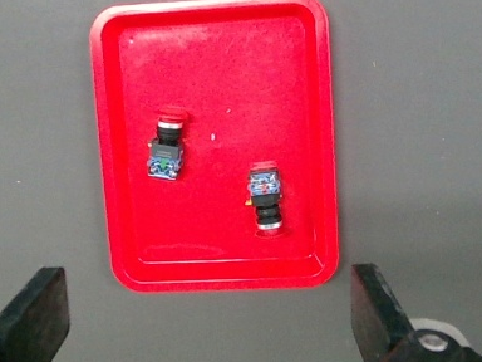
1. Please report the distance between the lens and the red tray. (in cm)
56.2 centimetres
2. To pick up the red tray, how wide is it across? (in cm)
26.7 centimetres
